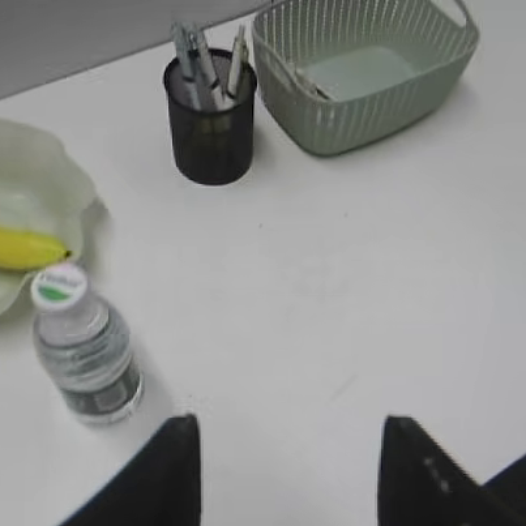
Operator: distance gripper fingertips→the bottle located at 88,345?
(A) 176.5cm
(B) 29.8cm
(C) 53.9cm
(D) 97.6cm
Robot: (B)
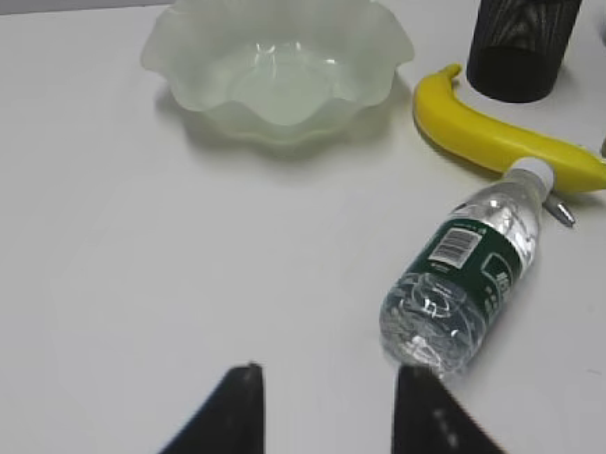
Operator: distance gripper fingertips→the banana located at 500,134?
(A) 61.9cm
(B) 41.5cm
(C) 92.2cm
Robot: (B)
